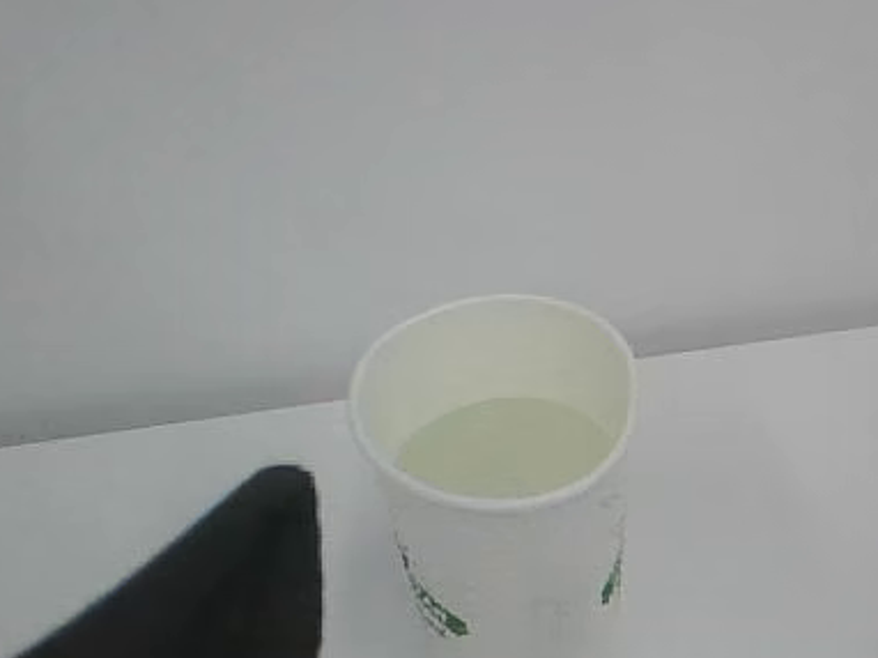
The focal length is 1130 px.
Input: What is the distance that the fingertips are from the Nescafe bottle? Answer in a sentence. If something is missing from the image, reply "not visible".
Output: not visible
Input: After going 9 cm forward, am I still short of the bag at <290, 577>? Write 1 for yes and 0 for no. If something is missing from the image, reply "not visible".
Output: not visible
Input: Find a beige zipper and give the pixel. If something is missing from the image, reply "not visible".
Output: not visible
